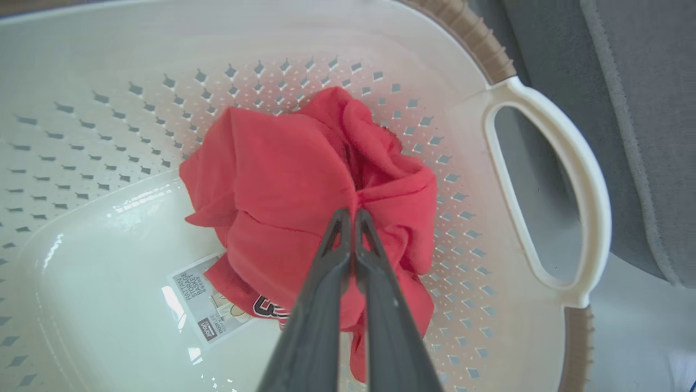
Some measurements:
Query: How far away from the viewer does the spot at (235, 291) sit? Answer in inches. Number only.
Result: 7.3
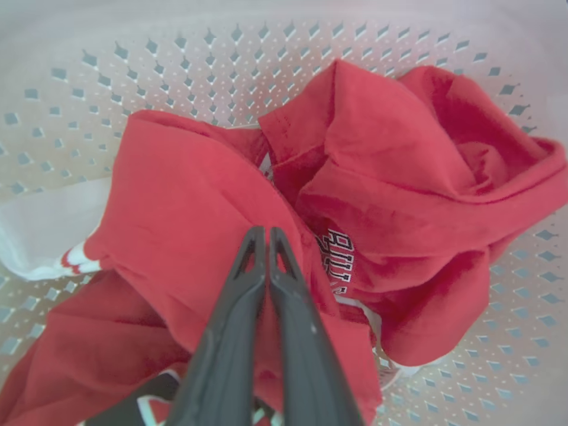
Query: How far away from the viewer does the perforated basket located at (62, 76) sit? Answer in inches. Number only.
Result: 4.8
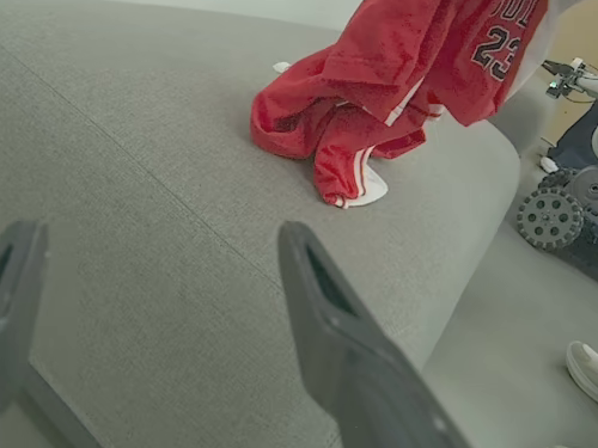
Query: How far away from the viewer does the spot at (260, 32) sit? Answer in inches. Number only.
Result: 32.5
